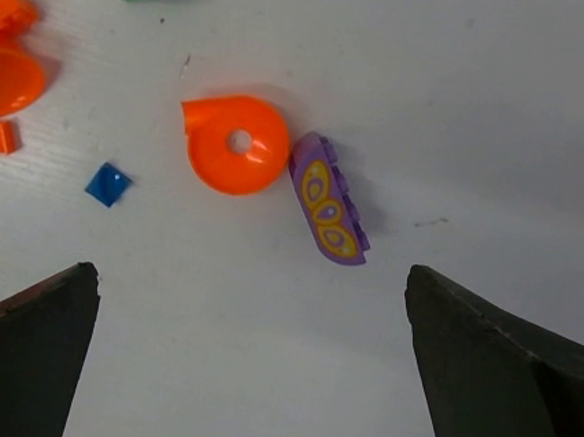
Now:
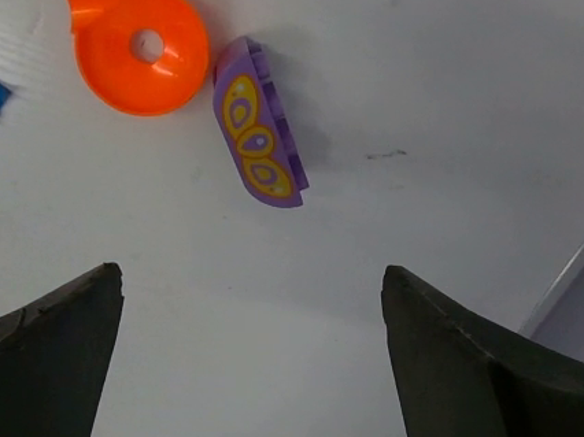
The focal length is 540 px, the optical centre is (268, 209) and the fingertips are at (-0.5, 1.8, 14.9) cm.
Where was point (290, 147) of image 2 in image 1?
[354, 216]
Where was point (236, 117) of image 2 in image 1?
[312, 192]
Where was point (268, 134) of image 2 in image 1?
[336, 206]
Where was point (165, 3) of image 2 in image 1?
[255, 110]
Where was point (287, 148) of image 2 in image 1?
[352, 217]
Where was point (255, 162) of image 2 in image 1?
[327, 228]
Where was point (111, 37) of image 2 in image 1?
[212, 136]
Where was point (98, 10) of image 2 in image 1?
[205, 117]
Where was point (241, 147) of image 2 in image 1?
[316, 216]
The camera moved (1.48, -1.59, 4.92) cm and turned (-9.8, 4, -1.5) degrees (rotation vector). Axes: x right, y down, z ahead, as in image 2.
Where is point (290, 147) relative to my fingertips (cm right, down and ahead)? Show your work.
Same point in image 1: (354, 216)
Lens distortion: small
With the camera's turn undone = (354, 216) rotated by (9.8, -4, 1.5) degrees = (317, 125)
Parallax in x = 317 - 290 = 27 px
Pixels from centre = 317 - 268 = 49 px
Depth = (focal length × move right - pixels from centre × move ahead) / parallax = (540 × 1.48 - 49 × 4.92) / 27 = (799.2 - 241.08) / 27 = 558.12 / 27 = 20.7 cm
Right of the camera = (x - centre x) × depth / focal length = (290 - 268) × 20.7 / 540 = 0.8 cm
Down from the camera = (y - centre y) × depth / focal length = (147 - 209) × 20.7 / 540 = -2.4 cm
From the fingertips = (right, down, depth) - fingertips = (0.8, -2.4, 20.7) - (-0.5, 1.8, 14.9) = (1.3, -4.2, 5.8) cm
Is that point where the fingertips would close? no
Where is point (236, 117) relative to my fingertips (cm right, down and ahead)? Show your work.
Same point in image 1: (312, 192)
Lens distortion: small
With the camera's turn undone = (312, 192) rotated by (9.8, -4, 1.5) degrees = (276, 99)
Parallax in x = 276 - 236 = 40 px
Pixels from centre = 276 - 268 = 8 px
Depth = (focal length × move right - pixels from centre × move ahead) / parallax = (540 × 1.48 - 8 × 4.92) / 40 = (799.2 - 39.36) / 40 = 759.84 / 40 = 19.0 cm
Right of the camera = (x - centre x) × depth / focal length = (236 - 268) × 19.0 / 540 = -1.1 cm
Down from the camera = (y - centre y) × depth / focal length = (117 - 209) × 19.0 / 540 = -3.2 cm
From the fingertips = (right, down, depth) - fingertips = (-1.1, -3.2, 19.0) - (-0.5, 1.8, 14.9) = (-0.6, -5.0, 4.1) cm
Is that point where the fingertips would close? no
